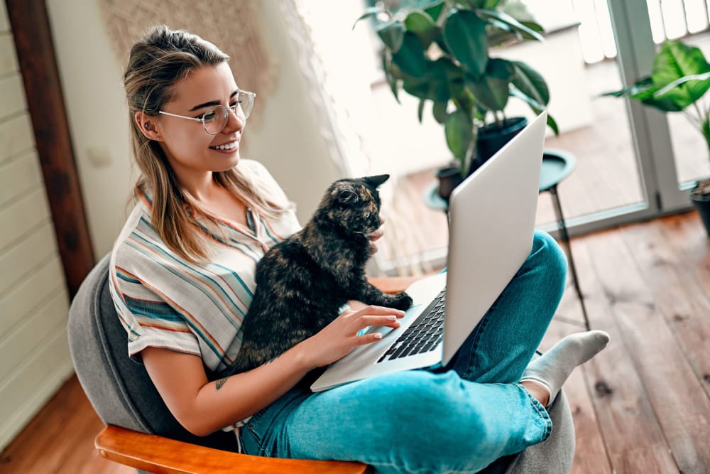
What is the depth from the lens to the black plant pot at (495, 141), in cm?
230.7
